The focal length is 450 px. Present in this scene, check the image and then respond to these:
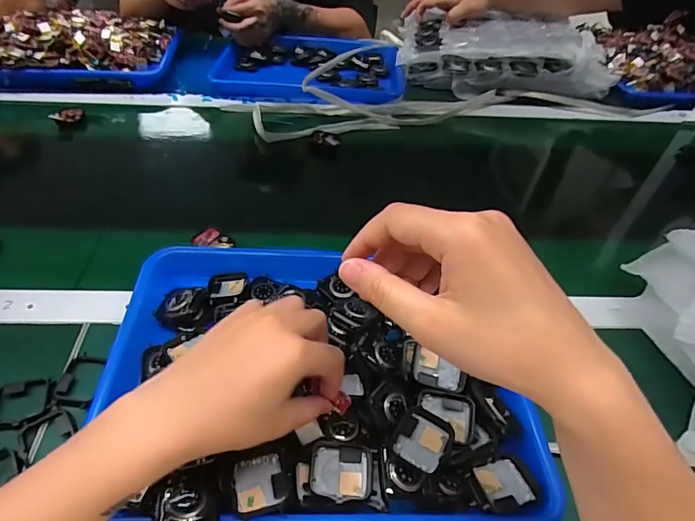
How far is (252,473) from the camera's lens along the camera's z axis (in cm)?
29.8

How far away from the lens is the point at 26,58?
0.725m

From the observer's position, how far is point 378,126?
2.336 feet

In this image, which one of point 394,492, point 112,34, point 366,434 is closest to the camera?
point 394,492

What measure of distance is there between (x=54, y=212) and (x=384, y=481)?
1.646 meters

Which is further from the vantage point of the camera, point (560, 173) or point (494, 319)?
point (560, 173)

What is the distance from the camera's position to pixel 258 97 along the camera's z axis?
755mm

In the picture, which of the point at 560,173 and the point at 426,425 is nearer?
the point at 426,425

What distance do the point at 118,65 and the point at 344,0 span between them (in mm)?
523

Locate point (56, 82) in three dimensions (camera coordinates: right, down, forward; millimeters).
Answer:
(-472, -289, 721)

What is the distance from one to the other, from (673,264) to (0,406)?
59.0 cm

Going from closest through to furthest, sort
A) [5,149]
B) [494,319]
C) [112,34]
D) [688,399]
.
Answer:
1. [494,319]
2. [688,399]
3. [112,34]
4. [5,149]

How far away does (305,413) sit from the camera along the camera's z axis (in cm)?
29.1

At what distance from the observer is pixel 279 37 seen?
0.882 m

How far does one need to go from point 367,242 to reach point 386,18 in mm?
958

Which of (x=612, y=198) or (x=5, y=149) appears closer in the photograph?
(x=612, y=198)

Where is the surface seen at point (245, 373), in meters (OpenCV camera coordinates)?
(-0.055, 0.061, 0.244)

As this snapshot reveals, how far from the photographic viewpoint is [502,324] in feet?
0.636

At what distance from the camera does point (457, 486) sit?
31.7 centimetres

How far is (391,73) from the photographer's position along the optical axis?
2.783ft

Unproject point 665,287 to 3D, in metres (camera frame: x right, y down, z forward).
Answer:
(0.289, 0.025, 0.425)

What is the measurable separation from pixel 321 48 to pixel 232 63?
7.26 inches

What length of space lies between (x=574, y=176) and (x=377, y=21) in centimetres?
92.5
